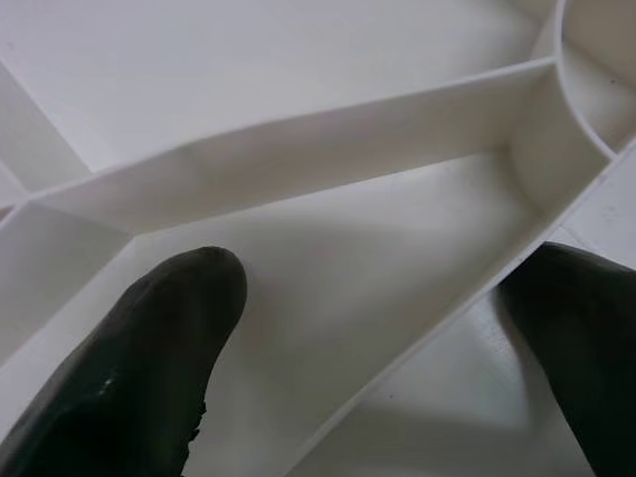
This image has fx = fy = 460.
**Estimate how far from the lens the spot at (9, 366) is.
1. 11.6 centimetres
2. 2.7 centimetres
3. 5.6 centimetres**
1

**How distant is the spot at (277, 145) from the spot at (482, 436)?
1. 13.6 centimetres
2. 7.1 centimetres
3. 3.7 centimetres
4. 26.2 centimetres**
2

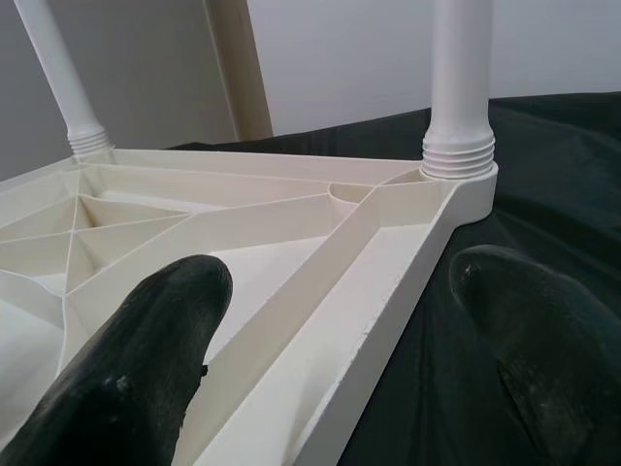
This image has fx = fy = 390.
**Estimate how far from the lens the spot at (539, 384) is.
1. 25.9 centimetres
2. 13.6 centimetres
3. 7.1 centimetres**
3

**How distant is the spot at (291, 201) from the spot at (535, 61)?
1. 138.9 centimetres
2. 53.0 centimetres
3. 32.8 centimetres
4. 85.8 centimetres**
3

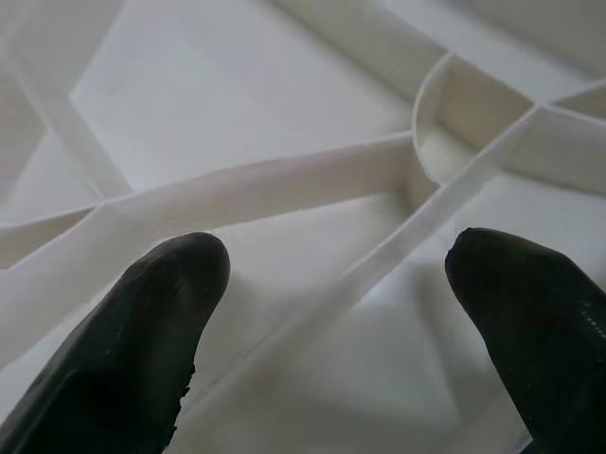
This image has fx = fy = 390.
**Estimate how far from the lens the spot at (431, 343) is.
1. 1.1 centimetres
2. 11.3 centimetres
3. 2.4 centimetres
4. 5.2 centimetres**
2

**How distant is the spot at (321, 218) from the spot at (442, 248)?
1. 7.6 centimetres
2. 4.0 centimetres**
2

